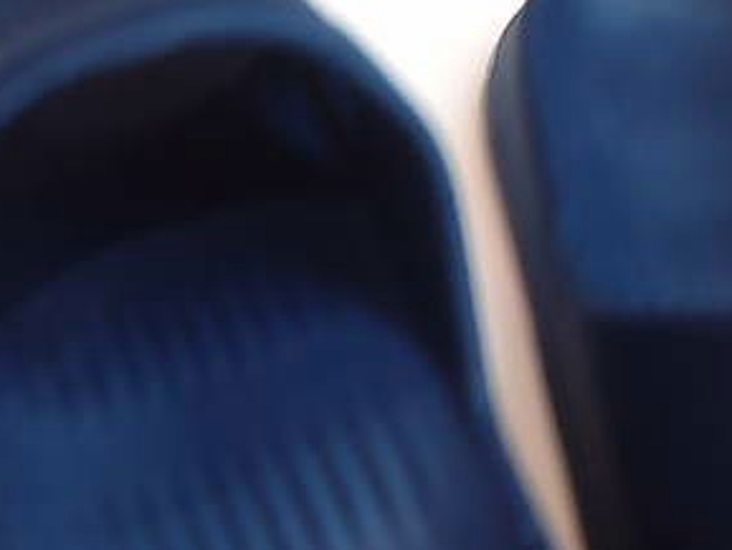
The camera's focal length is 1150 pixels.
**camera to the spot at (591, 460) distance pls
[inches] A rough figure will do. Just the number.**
8

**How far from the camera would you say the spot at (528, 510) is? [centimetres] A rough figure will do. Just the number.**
19

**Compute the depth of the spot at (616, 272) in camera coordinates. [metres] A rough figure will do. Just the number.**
0.23

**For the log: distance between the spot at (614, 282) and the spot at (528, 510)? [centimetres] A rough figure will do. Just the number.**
5

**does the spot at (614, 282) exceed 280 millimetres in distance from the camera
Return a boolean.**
false

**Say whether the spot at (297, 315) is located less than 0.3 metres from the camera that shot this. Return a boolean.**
true

